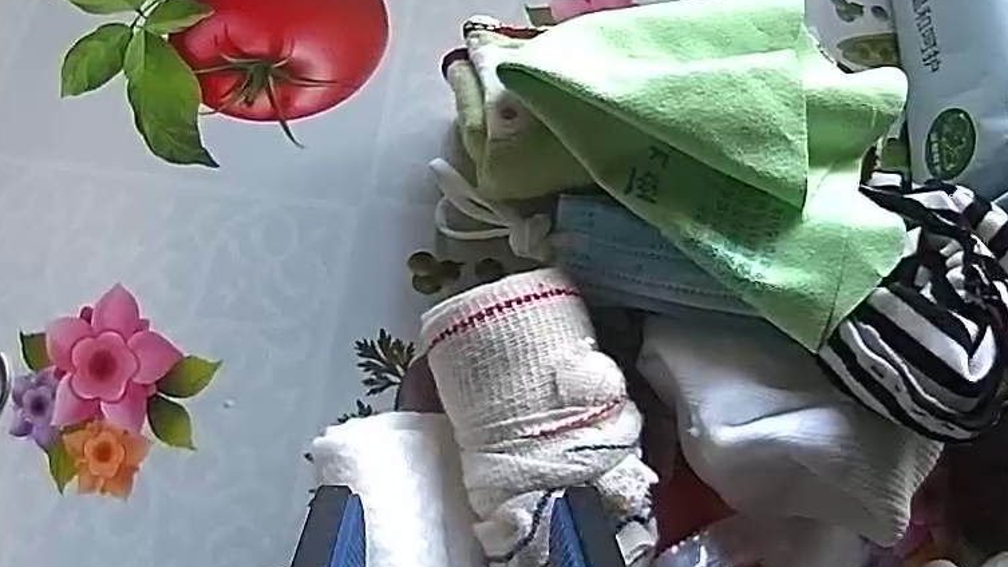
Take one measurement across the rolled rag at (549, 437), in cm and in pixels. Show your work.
Actual span: about 4.3 cm
Edges: (461, 466), (637, 409)
Apparent span = sqrt((637 - 461)^2 + (466 - 409)^2) = 185 px
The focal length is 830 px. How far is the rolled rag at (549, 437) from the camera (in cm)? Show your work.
Depth = focal length * actual span / apparent span = 830 * 4.3 / 185 = 19.3 cm
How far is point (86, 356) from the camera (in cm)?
21.2
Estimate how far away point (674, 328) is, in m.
0.201
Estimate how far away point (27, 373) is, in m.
0.209
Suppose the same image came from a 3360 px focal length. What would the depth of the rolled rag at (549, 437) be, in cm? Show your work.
Depth = focal length * actual span / apparent span = 3360 * 4.3 / 185 = 78.1 cm
